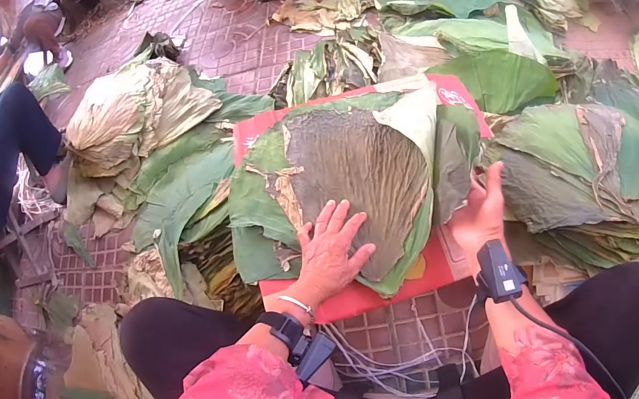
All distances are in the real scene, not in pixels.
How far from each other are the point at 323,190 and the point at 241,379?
320mm

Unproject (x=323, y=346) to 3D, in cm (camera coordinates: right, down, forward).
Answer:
(-0.1, 18.4, 41.4)

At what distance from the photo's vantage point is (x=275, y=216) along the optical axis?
1.818ft

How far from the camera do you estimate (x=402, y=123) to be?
51.9 cm

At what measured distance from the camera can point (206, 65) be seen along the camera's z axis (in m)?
1.144

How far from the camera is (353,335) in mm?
696

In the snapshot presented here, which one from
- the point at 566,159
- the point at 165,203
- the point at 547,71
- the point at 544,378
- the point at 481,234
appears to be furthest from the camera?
the point at 165,203

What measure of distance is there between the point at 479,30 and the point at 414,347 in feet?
2.726

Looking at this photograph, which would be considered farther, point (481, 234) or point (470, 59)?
point (470, 59)

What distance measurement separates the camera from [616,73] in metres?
0.727

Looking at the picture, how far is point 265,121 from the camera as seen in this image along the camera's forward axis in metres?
0.648

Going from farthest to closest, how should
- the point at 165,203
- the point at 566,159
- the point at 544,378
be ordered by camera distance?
1. the point at 165,203
2. the point at 566,159
3. the point at 544,378

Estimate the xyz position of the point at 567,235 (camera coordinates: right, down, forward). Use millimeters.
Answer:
(387, 62, 452)

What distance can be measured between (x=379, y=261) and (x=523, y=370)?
0.851 feet

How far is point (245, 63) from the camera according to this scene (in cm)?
111.2

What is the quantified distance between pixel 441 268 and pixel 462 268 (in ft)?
0.109

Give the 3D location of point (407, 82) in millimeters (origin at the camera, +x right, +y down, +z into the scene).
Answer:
(166, -226, 636)

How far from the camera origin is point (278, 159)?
58.8 cm

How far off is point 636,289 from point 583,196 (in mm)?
191

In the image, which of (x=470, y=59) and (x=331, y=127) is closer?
(x=331, y=127)

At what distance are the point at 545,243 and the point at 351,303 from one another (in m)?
0.320

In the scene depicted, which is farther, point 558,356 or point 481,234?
point 481,234

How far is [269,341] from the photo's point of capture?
1.263 feet
